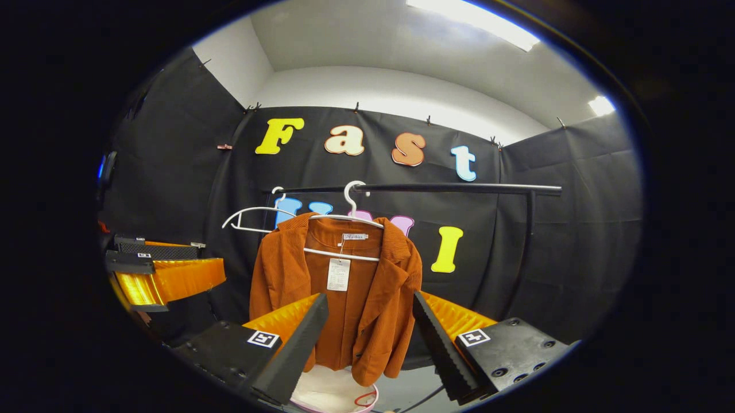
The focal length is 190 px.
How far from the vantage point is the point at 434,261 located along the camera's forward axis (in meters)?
0.917

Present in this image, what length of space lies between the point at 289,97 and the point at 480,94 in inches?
90.55

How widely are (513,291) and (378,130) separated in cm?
148.4

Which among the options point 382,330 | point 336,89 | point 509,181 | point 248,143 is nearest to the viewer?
point 382,330

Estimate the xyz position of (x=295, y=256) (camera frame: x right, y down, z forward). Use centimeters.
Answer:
(-15.3, 10.5, 34.6)

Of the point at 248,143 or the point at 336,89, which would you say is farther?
the point at 336,89

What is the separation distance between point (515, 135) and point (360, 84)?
188.4 cm

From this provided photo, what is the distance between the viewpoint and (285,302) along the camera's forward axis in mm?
312

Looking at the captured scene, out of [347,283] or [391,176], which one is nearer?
[347,283]

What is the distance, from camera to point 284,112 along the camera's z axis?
98.3 centimetres

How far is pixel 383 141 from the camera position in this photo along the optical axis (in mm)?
1027

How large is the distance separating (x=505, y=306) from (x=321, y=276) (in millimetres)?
1220

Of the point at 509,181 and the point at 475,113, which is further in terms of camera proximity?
the point at 475,113

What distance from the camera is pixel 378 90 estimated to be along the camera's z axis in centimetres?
139.1

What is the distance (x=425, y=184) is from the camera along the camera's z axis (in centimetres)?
33.5

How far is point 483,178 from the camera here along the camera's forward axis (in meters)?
1.054

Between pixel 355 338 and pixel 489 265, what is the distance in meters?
0.972

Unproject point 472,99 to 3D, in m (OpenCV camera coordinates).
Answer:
(1.227, -1.510, 1.520)

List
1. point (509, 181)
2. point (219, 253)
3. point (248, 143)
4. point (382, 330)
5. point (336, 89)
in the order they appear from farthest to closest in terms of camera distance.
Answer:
point (336, 89) → point (509, 181) → point (248, 143) → point (219, 253) → point (382, 330)

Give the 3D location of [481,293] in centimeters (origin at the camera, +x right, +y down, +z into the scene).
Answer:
(71.5, 59.6, 89.9)

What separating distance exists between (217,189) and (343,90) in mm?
1440

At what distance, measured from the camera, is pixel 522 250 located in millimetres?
839

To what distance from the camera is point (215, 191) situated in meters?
0.811
